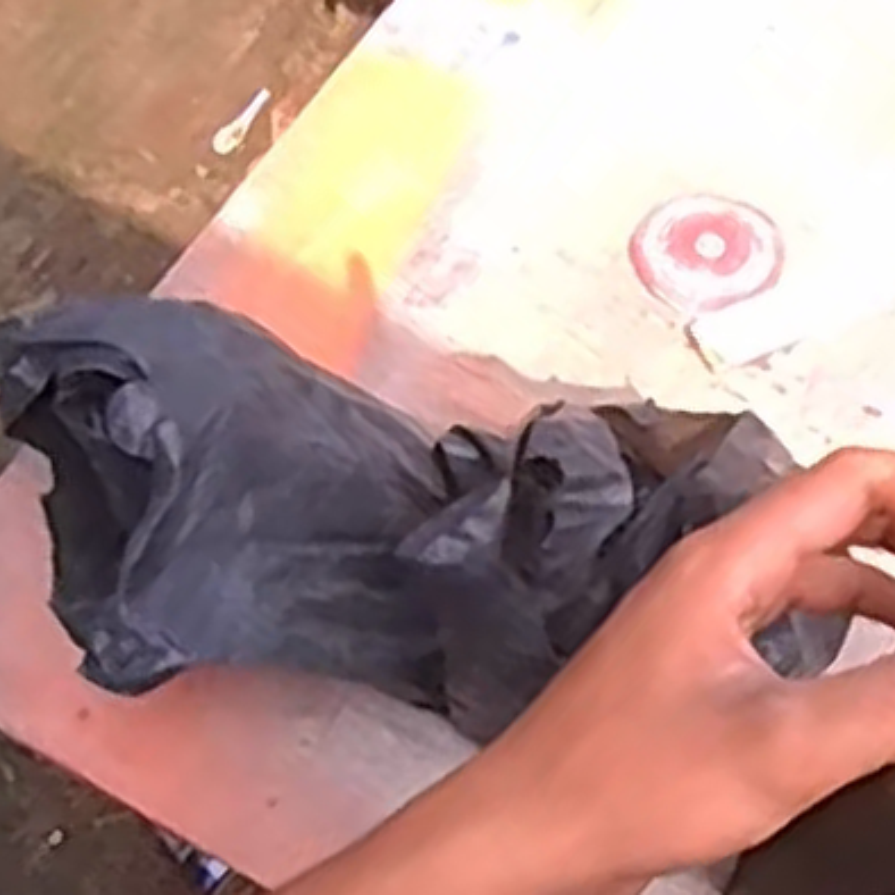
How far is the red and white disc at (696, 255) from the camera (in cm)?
95.2
